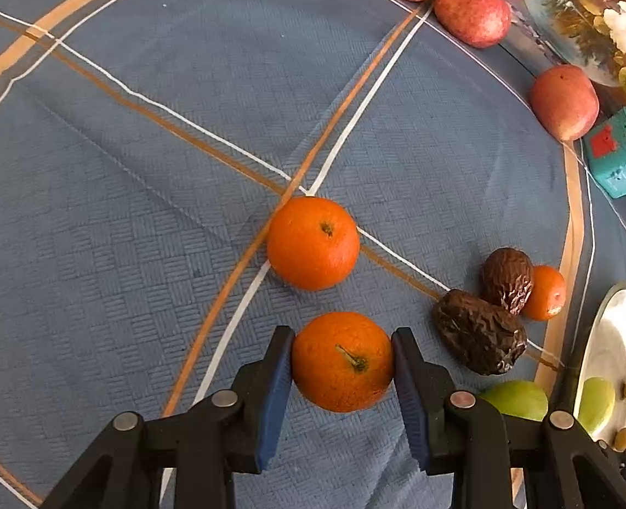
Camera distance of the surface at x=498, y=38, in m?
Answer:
0.232
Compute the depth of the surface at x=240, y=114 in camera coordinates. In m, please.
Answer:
0.162
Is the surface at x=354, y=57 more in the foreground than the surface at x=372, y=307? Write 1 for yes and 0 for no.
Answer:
0
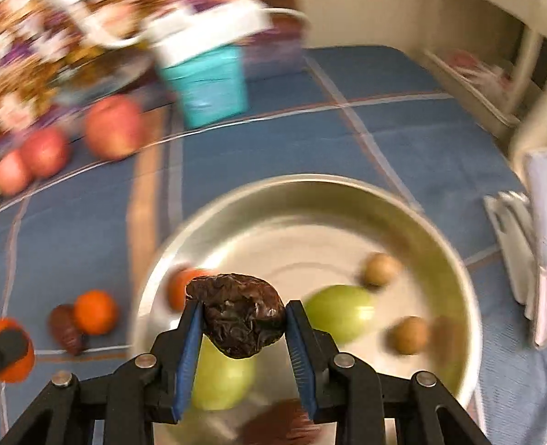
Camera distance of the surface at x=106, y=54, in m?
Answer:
0.264
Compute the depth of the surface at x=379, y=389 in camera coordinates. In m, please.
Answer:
0.062
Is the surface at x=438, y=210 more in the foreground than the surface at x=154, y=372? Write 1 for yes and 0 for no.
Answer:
0
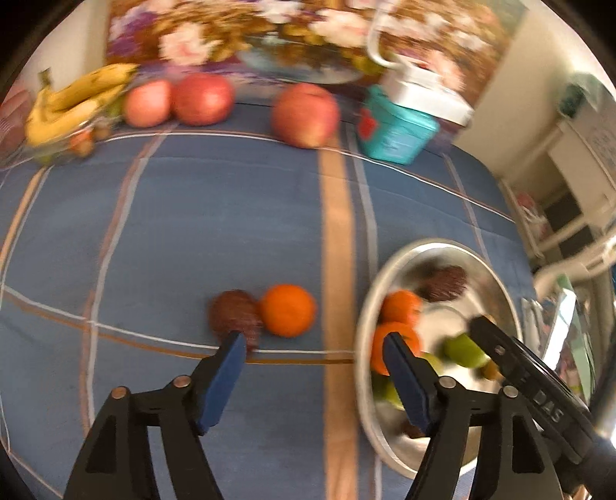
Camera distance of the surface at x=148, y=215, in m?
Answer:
0.167
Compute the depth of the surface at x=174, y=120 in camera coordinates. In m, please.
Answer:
0.217
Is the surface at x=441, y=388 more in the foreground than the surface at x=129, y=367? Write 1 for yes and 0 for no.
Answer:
1
